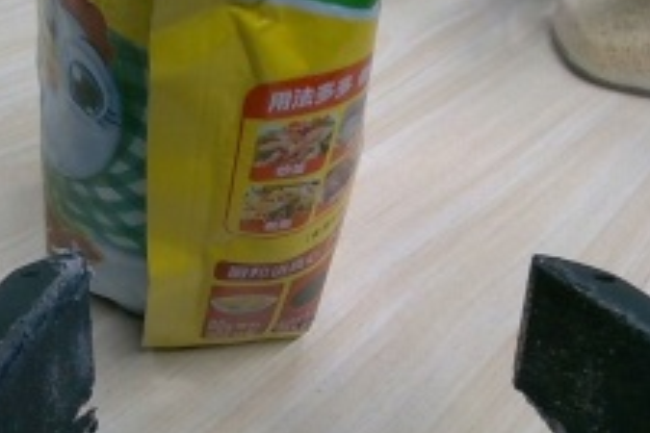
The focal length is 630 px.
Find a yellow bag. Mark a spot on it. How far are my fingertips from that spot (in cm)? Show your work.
Where the fingertips would meet: at (305, 295), depth: about 11.4 cm
Yellow bag: at (212, 4), depth: about 10.1 cm
Ahead = object depth - fingertip depth = 10.1 - 11.4 = -1.3 cm
Right of the fingertips: about -1.6 cm
Down from the fingertips: about -4.8 cm
Total distance = sqrt(ahead^2 + right^2 + down^2) = sqrt((-1.3)^2 + (-1.6)^2 + (-4.8)^2) = 5.2 cm
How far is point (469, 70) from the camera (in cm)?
29.1
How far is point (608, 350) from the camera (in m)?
0.079
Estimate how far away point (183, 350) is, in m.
0.174
